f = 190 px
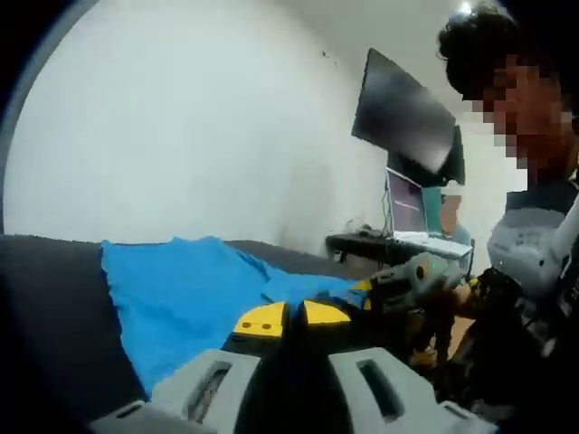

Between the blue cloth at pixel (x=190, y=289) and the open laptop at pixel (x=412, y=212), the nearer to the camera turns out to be the blue cloth.
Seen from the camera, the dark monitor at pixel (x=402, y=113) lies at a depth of 53 centimeters.
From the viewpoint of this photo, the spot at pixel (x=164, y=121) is 51 centimeters away.
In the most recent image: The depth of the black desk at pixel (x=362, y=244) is 126 centimeters.
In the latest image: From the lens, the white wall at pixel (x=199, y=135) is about 63 centimeters away.
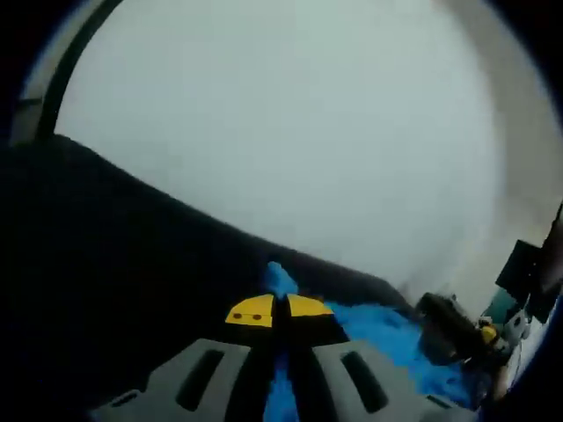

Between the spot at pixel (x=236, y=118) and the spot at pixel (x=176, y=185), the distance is 17 centimeters.
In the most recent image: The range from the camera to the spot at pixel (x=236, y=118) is 29 centimeters.
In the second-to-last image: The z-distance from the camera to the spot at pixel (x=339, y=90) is 135 centimeters.
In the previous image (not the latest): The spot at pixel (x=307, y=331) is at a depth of 7 centimeters.
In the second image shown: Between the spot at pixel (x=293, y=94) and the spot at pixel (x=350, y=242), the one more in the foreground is the spot at pixel (x=293, y=94).
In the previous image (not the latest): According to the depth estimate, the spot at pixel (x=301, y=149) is 109 centimeters from the camera.
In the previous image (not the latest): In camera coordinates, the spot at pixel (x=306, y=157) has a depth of 114 centimeters.
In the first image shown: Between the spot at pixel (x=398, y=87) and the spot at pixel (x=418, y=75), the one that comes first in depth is the spot at pixel (x=398, y=87).
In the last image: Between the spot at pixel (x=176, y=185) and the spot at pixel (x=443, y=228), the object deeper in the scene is the spot at pixel (x=443, y=228).
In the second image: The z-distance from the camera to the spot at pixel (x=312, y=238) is 45 centimeters.
